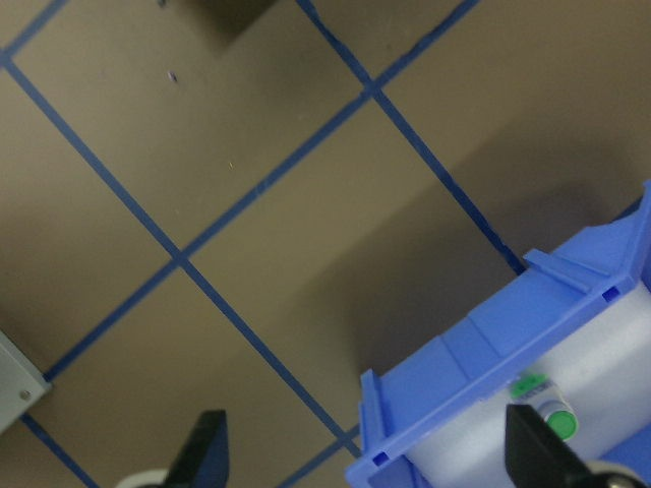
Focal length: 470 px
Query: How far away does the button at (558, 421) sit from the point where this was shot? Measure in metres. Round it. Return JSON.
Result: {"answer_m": 0.40}
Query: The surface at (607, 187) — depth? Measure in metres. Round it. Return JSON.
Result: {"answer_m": 0.43}
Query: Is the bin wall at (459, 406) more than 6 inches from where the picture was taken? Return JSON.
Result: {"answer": true}
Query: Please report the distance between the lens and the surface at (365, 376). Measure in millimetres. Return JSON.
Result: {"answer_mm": 452}
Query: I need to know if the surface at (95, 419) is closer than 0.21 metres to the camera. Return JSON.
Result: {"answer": false}
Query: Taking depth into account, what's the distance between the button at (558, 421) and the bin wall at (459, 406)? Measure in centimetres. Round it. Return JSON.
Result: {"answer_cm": 15}
